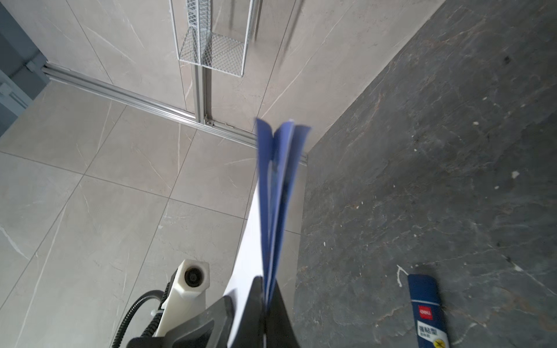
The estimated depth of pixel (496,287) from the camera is 173 millimeters.
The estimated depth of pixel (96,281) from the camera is 520 millimeters.
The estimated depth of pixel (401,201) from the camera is 289 millimeters.
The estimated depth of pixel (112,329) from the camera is 494 millimeters.
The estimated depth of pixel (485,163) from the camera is 204 millimeters.
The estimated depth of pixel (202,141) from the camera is 738 millimeters.
